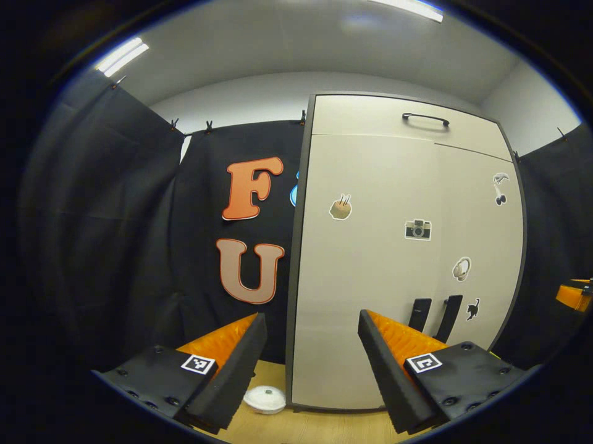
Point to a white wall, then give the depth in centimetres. (251, 102), 102.4 centimeters
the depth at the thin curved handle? 36.5 centimeters
